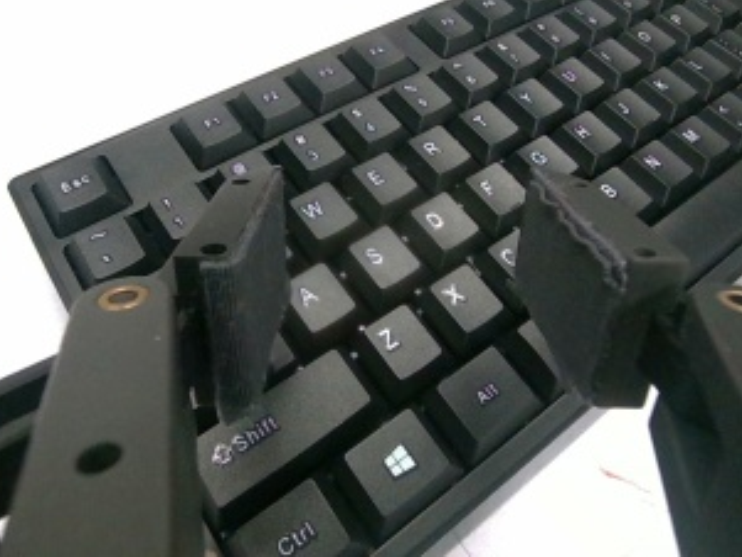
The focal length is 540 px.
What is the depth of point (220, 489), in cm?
10.0
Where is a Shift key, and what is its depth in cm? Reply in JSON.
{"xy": [260, 452], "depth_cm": 10.4}
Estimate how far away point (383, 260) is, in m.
0.127
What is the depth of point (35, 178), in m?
0.135
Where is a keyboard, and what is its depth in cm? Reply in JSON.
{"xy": [681, 82], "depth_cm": 16.9}
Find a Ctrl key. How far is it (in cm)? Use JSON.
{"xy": [297, 528], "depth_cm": 9.8}
